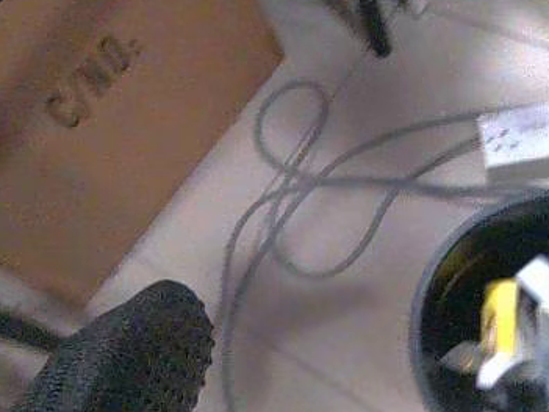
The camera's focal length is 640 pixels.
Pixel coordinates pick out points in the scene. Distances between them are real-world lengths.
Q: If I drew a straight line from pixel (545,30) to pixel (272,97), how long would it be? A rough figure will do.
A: around 41 centimetres
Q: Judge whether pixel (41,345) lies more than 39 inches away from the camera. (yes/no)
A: no
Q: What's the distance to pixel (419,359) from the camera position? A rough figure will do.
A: around 48 centimetres
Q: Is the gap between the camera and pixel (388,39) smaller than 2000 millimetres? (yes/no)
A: yes
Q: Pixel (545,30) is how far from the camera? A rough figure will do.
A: around 87 centimetres
